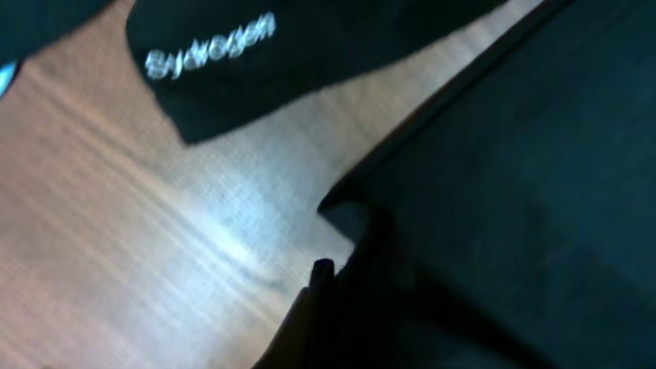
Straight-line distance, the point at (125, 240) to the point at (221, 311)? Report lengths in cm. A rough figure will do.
Roughly 7 cm in a straight line.
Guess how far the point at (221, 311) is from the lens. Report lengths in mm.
Its depth is about 197 mm.
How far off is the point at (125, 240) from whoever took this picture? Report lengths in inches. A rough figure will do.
7 in.
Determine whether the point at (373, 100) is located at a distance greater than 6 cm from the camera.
yes
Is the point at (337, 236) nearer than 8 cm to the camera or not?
no
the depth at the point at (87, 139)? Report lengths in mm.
Approximately 171 mm.
